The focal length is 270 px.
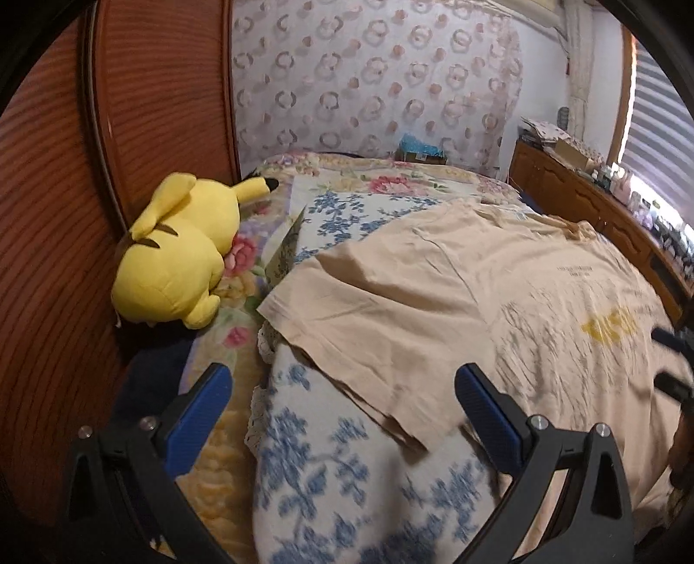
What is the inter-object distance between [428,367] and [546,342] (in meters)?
0.12

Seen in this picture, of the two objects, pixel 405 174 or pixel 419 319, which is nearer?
pixel 419 319

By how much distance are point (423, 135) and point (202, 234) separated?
1.92m

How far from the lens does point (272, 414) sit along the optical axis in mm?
144

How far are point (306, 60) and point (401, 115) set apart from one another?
83.8cm

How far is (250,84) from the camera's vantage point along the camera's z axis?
1.47 m

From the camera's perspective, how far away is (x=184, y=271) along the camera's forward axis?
0.42 meters

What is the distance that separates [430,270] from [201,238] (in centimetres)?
45.6

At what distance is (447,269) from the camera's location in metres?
0.25

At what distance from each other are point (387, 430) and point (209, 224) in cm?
53.7

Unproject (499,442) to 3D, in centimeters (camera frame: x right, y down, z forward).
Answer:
(5.1, 5.1, 6.6)

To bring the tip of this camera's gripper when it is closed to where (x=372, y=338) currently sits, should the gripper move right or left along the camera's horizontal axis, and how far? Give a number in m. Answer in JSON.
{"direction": "right", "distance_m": 0.021}

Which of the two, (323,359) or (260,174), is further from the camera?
(260,174)

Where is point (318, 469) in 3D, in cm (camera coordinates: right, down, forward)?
(-1.5, 10.0, 12.2)

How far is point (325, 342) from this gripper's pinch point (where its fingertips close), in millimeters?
56

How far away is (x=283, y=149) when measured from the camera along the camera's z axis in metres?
1.87

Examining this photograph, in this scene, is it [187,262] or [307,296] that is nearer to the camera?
[307,296]

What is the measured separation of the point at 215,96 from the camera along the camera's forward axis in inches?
29.12

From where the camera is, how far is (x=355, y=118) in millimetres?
1717

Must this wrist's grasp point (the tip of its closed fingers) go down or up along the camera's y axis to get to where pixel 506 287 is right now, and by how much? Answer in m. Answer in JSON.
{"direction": "up", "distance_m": 0.035}

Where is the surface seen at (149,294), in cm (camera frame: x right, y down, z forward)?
(-33.6, 1.2, 37.0)

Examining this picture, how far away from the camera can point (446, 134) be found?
1.76 meters

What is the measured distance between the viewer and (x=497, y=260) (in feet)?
0.88

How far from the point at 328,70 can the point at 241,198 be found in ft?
5.16

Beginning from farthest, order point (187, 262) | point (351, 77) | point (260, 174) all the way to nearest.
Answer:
point (351, 77)
point (260, 174)
point (187, 262)

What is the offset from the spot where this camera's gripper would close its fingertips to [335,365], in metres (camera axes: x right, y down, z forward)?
(-0.006, 0.017, 0.042)

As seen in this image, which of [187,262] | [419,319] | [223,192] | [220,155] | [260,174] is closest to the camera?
[419,319]
